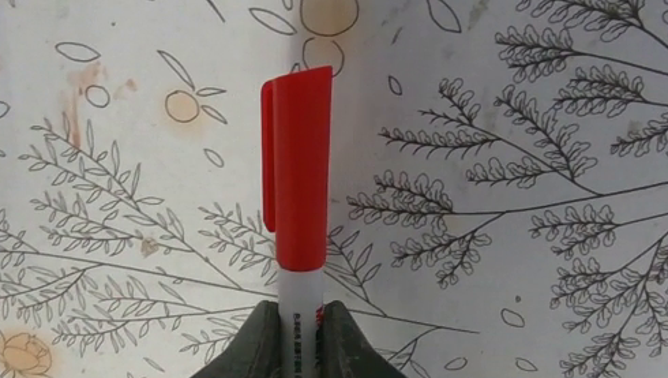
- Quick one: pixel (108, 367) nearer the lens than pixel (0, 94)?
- no
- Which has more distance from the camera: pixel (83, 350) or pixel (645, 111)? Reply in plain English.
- Pixel (83, 350), by depth.
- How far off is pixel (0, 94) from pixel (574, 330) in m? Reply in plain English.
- They're about 0.160 m apart.
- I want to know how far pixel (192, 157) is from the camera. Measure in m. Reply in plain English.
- Looks like 0.149 m.
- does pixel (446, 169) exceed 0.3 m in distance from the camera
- no
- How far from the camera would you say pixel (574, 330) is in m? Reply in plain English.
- About 0.150 m from the camera.
